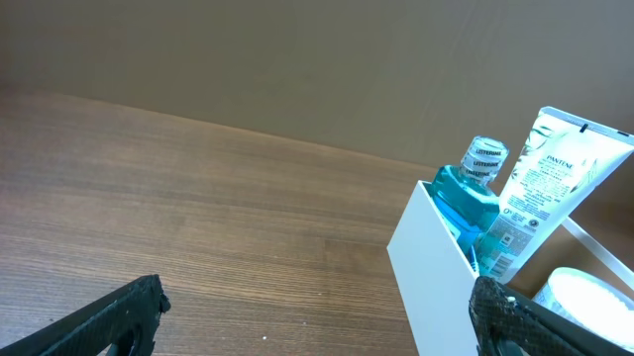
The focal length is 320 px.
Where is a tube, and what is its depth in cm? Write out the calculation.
Pixel: (576, 149)
Endpoints: (519, 268), (590, 121)
Size in the image = √((590 − 519)² + (268 − 121)²) = 163 px
Actual size ≈ 15.9 cm
Distance from the camera = focal length × actual size / size in the image = 320 × 15.9 / 163 = 31.2 cm
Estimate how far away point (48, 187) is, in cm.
34.9
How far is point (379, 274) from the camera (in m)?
0.361
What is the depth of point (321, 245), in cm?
37.8
